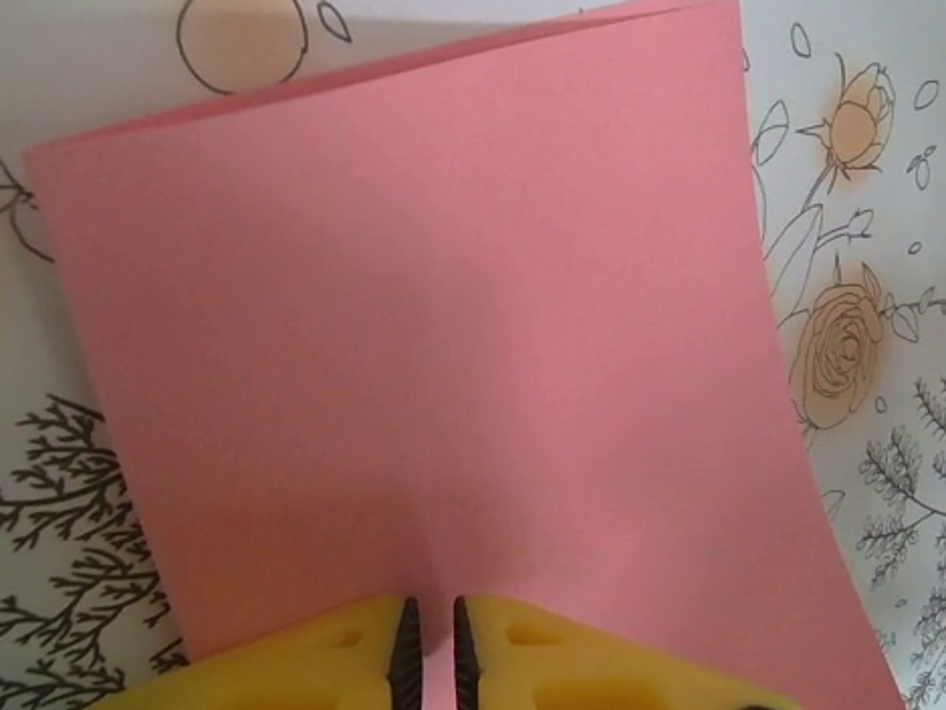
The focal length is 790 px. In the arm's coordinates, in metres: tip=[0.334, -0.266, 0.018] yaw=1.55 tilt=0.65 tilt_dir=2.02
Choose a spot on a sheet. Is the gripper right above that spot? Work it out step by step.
Sheet: pixel (454, 380)
Spot straight below the gripper: (435, 627)
Offset right in the picture ~ 0.002 m
Offset up in the picture ~ 0.030 m
Picture right, in the arm's axes = (cos(yaw), sin(yaw)) = (cos(1.55), sin(1.55)) = (0.021, 1.000)
Picture up, in the arm's axes = (-sin(yaw), cos(yaw)) = (-1.000, 0.021)
Move = offset right * picture right + offset up * picture up = 0.002 * (0.021, 1.000) + 0.030 * (-1.000, 0.021) = (-0.030, 0.003) m
Target = tip + move = (0.334, -0.266) + (-0.030, 0.003) = (0.304, -0.263) m
Length of the move = sqrt((-0.030)**2 + 0.003**2) = 0.030 m
Lined up (within 0.02 m)? 0.030 >= 0.02, so no
